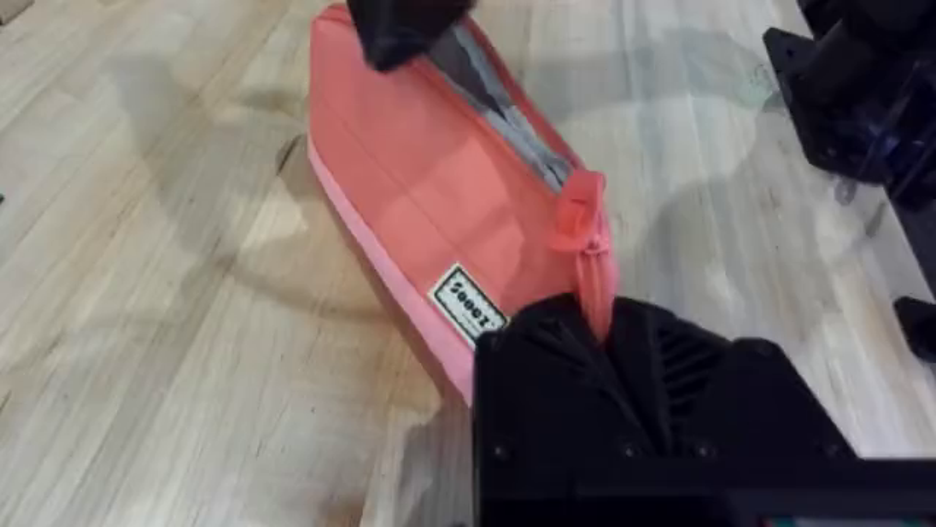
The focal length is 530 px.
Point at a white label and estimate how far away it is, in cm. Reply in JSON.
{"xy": [465, 306], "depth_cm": 20.2}
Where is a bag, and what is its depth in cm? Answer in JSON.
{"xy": [462, 192], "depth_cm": 20.1}
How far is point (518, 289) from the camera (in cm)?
19.5
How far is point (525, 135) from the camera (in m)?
0.20
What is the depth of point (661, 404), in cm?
14.0
